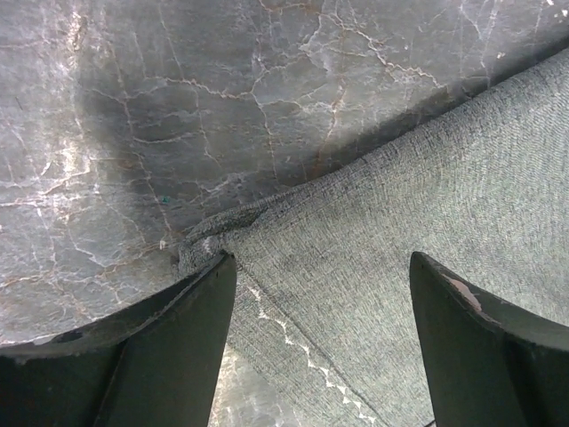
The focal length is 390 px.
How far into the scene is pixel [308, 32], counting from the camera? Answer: Roughly 13.1 cm.
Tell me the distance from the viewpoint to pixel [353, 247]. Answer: Looks like 17.5 cm.
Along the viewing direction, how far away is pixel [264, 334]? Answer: About 18.1 cm from the camera.
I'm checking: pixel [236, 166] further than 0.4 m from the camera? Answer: no
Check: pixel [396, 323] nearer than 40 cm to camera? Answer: yes
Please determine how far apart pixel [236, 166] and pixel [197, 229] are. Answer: approx 2.9 cm
